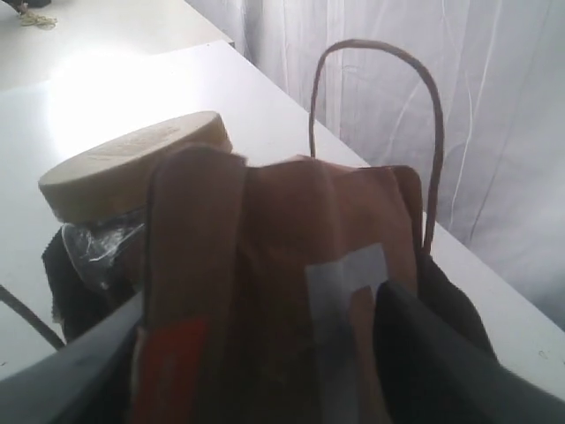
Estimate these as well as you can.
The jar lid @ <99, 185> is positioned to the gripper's left.
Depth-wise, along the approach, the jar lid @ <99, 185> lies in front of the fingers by 0.071 metres.
